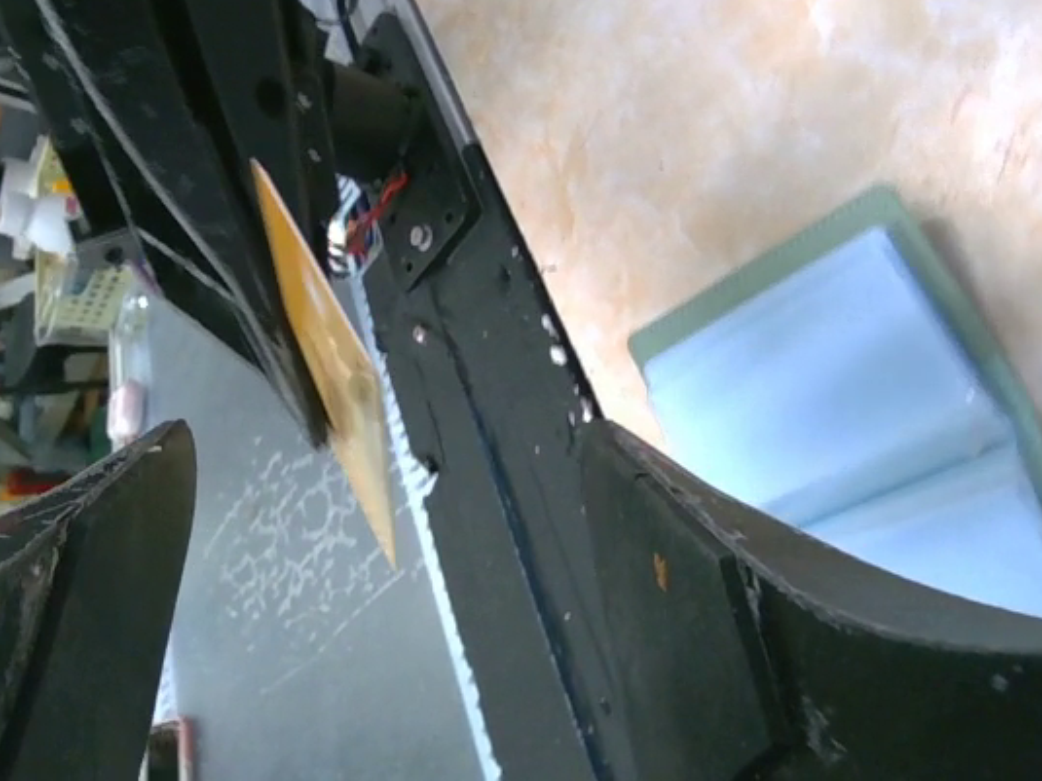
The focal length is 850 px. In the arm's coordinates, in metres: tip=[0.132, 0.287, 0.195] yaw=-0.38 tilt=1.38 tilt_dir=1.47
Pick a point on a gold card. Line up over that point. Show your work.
Gold card: at (328, 341)
Going straight down, the gripper lands at: (866, 515)
Offset right in the picture ~ -0.018 m
Offset up in the picture ~ 0.022 m
Picture right, in the arm's axes = (cos(yaw), sin(yaw)) = (cos(-0.38), sin(-0.38)) = (0.929, -0.371)
Picture up, in the arm's axes = (-sin(yaw), cos(yaw)) = (0.371, 0.929)
Move = offset right * picture right + offset up * picture up = -0.018 * (0.929, -0.371) + 0.022 * (0.371, 0.929) = (-0.009, 0.027) m
Target = tip + move = (0.132, 0.287) + (-0.009, 0.027) = (0.123, 0.314) m
Distance to move = sqrt((-0.009)**2 + 0.027**2) = 0.028 m
Lined up before the move (within 0.02 m)? 0.028 >= 0.02, so no
